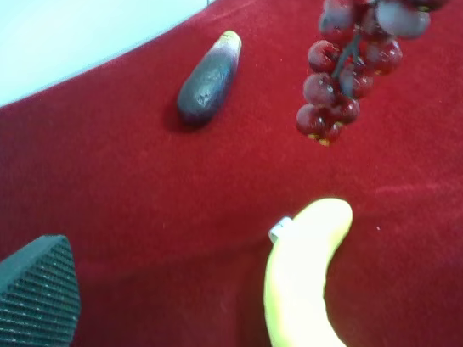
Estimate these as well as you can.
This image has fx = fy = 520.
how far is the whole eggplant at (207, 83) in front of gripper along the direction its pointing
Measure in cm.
41.3 cm
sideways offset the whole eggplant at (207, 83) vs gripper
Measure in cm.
left: 6.7 cm
